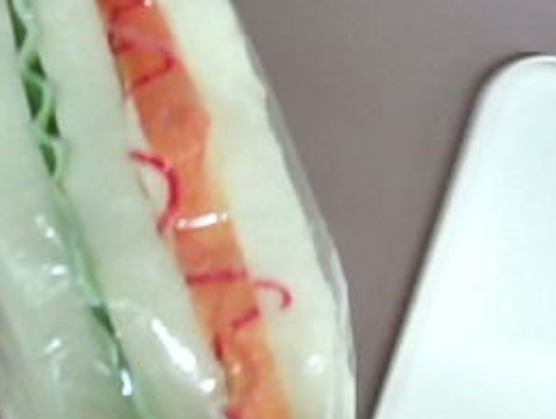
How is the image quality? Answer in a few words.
Soft, slightly blurry and grainy
Could you figure out which of the sandwich located at (138, 250) and the spot at (507, 183) is farther away? Return JSON.
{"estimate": "spot at (507, 183)"}
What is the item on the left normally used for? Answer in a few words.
Eating as food
Is the spot at (368, 46) more remote from the camera than the spot at (138, 291)? Return JSON.
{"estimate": true}
What's the range from the camera to the spot at (548, 340)? (Unit: cm) Return JSON.
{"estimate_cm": 46.4}
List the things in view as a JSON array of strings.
["sandwich in clear plastic wrap", "white object with a rounded corner", "grey-brown surface"]
Estimate the distance that separates the sandwich located at (138, 250) and the spot at (207, 151). (Unit: cm) Return JSON.
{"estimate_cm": 1.8}
